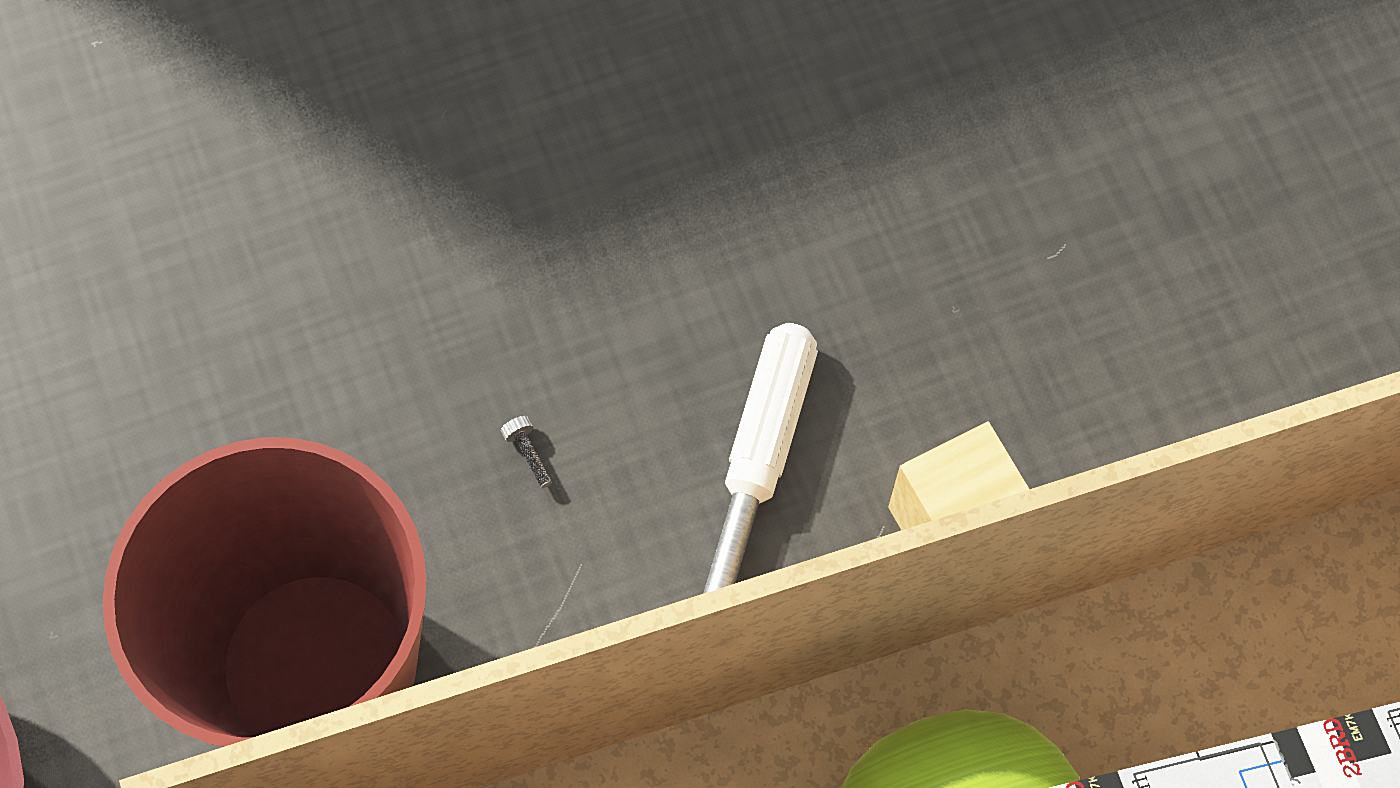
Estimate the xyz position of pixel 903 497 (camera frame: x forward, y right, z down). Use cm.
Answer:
(65.8, 6.1, 3.1)

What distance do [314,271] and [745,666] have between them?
0.664 ft

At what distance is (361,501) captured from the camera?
609mm

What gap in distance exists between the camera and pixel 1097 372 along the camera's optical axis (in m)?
0.698

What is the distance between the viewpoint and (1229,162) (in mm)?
724

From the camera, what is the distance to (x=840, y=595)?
0.574m

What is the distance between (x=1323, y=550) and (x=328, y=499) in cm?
30.1

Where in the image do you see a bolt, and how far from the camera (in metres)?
[519,435], 0.683 metres

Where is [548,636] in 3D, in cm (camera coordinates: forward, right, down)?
(66.8, -4.6, 7.3)

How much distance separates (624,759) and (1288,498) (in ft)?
0.685

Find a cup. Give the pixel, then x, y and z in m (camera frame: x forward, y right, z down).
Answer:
(265, 590), at (0.666, -0.131, 0.059)

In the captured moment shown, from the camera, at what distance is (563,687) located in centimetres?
56.8

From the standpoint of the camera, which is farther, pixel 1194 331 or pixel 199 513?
pixel 1194 331

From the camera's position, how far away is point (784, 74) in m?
0.735

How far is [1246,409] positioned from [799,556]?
0.490 ft

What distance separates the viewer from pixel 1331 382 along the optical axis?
697 millimetres

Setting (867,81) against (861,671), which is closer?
(861,671)

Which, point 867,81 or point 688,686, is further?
point 867,81

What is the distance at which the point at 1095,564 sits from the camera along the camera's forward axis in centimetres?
64.0
